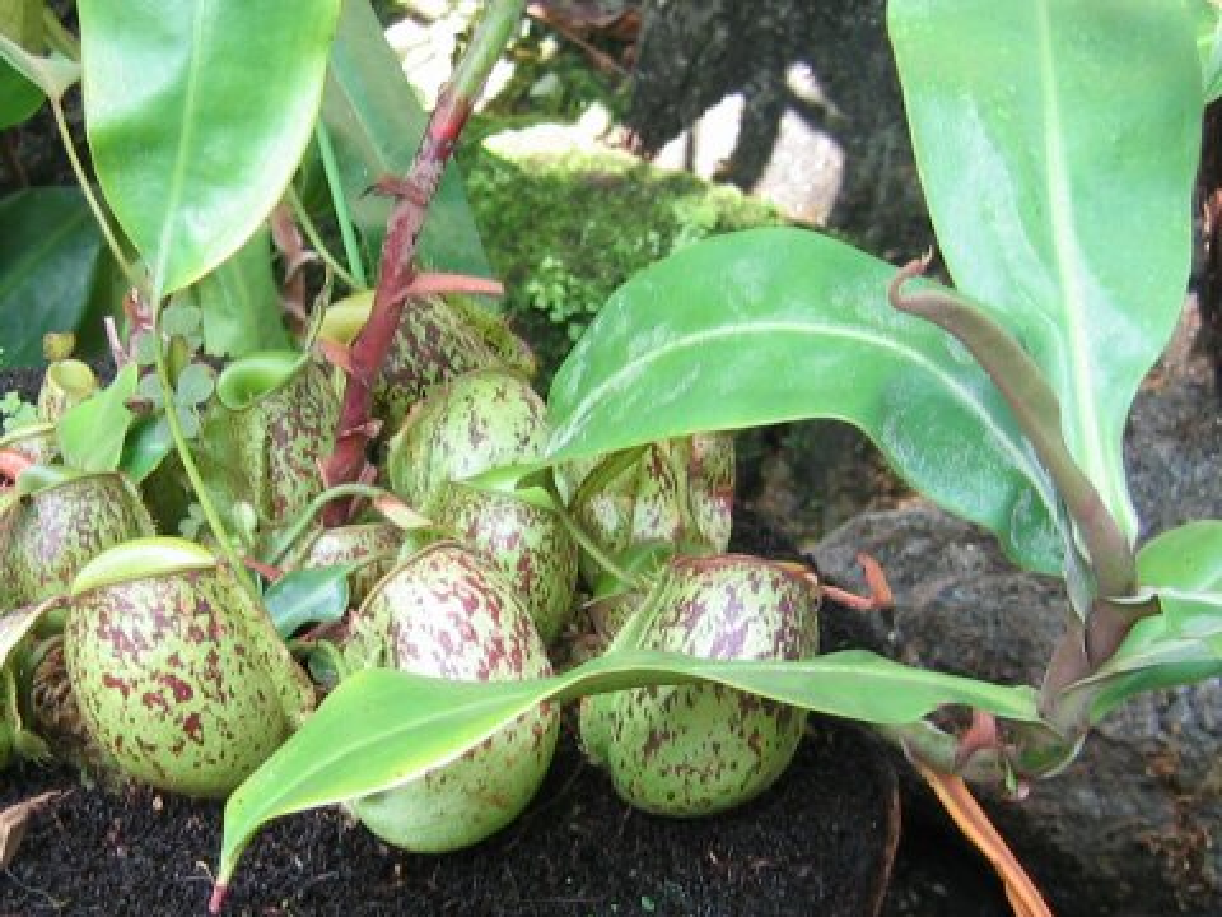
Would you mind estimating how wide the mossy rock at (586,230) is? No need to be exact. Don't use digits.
thirteen centimetres
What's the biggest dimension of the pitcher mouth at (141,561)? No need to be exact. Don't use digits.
three centimetres
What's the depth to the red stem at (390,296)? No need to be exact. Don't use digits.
fifty-eight centimetres
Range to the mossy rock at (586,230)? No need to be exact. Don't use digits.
one hundred four centimetres
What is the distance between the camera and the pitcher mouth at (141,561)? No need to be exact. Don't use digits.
fifty-three centimetres
